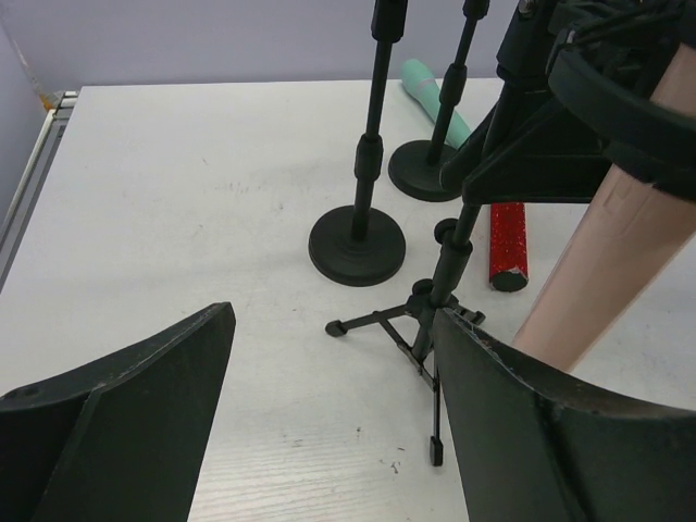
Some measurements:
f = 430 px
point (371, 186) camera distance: 16in
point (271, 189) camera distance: 21in
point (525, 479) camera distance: 3in
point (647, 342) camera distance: 17in
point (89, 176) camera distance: 21in
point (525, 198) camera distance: 9in
